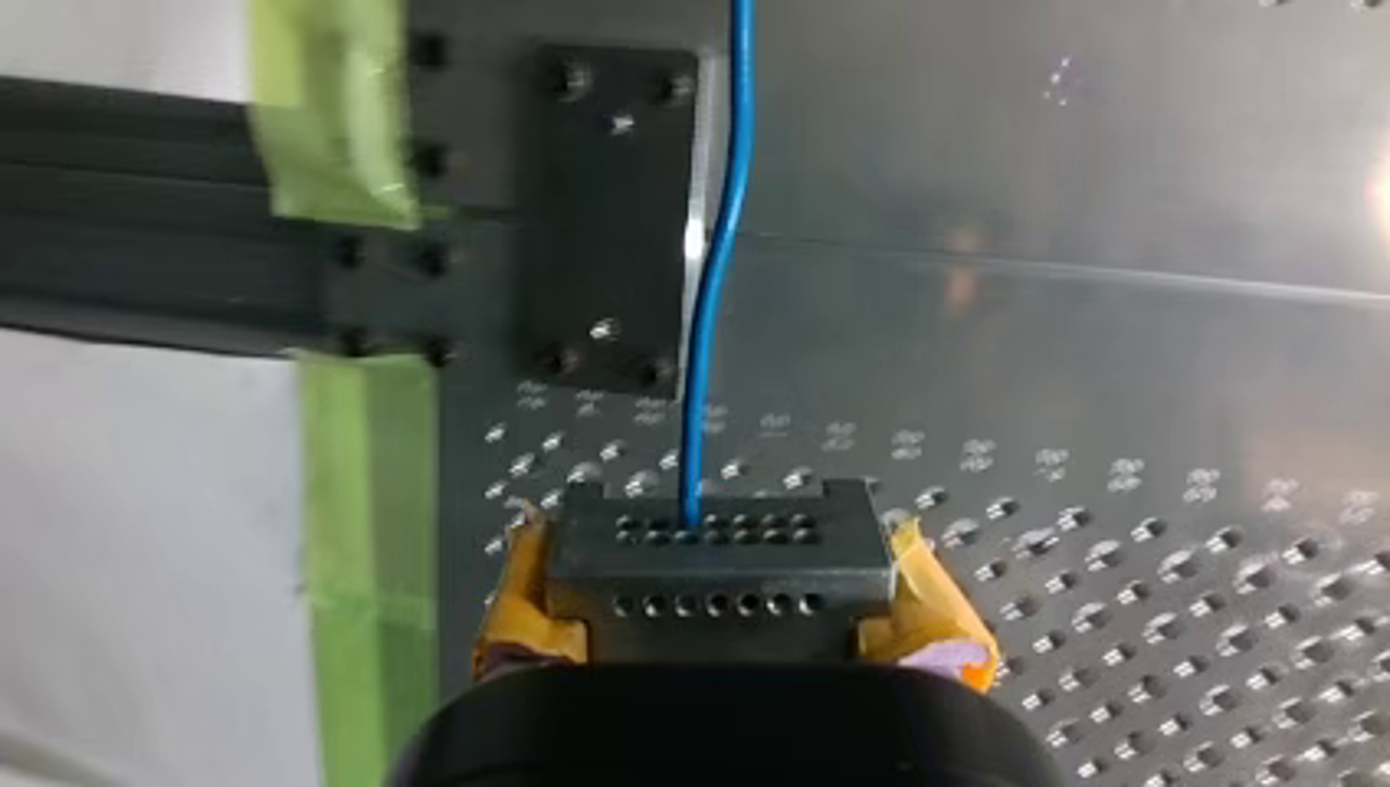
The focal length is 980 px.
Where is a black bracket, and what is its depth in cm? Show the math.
Position in the image: (604, 198)
Opposite edges: (588, 387), (612, 47)
Size in pixels = √((612 − 588)² + (387 − 47)²) = 341 px
Actual size ≈ 9.9 cm
Depth = focal length × actual size / size in pixels = 980 × 9.9 / 341 = 28.5 cm
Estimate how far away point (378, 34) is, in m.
0.29
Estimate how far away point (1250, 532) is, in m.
0.28
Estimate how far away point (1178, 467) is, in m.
0.28
